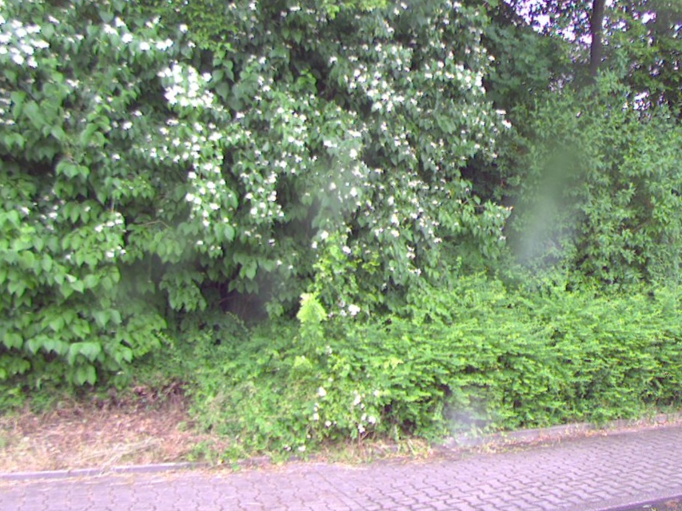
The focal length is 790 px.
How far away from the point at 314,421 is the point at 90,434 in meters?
1.79

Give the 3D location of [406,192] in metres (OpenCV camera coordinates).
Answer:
(0.64, -0.58, 7.65)

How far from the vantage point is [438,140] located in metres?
8.25

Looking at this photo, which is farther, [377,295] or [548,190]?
[548,190]

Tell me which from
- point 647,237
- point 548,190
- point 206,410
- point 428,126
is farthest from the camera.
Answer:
point 548,190

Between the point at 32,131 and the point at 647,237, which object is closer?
the point at 32,131

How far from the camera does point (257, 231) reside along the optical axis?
6956mm

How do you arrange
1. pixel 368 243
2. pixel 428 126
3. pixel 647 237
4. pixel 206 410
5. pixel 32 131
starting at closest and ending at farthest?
pixel 32 131 → pixel 206 410 → pixel 368 243 → pixel 428 126 → pixel 647 237

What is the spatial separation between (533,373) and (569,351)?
1.56 ft

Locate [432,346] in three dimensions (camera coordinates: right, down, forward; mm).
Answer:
(844, 803, 7190)

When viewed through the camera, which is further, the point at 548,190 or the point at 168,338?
the point at 548,190

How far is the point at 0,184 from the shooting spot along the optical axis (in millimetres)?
6266

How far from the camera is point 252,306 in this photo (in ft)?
28.0

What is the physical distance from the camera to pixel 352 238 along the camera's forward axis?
24.0ft

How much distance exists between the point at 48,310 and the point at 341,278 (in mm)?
2429

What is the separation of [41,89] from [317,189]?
2.29m

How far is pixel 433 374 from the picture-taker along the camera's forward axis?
23.1ft

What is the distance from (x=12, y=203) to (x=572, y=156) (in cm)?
586

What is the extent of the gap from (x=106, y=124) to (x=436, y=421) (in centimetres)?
370

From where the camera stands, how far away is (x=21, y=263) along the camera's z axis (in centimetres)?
612

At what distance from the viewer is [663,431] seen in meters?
7.69

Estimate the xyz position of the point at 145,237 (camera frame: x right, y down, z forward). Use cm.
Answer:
(-162, -14, 678)

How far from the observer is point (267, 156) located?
705cm
